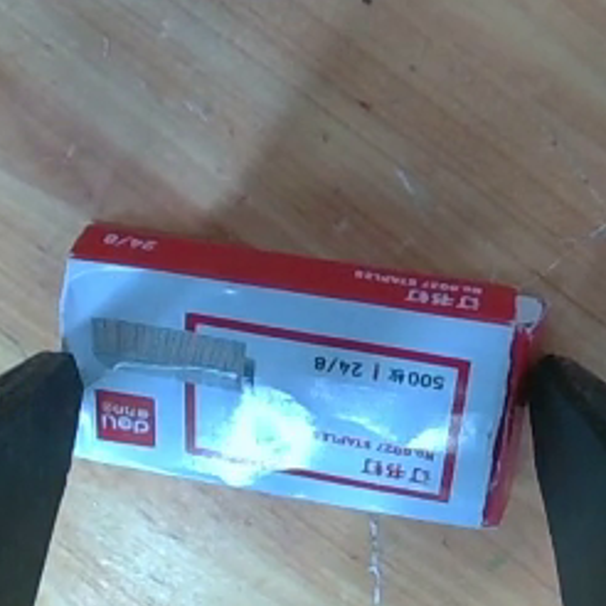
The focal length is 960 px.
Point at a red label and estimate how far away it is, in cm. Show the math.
Position in the image: (129, 417)
Opposite edges: (96, 414), (157, 423)
Size in pixels = sqrt((157 - 96)**2 + (423 - 414)**2) = 62 px
Actual size ~ 1.0 cm
Distance = focal length * actual size / size in pixels = 960 * 1.0 / 62 = 15.5 cm
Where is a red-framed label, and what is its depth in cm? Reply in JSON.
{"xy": [326, 343], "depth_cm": 14.1}
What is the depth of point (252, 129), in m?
0.142
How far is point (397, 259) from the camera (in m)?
0.147
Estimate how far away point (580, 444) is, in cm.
12.2
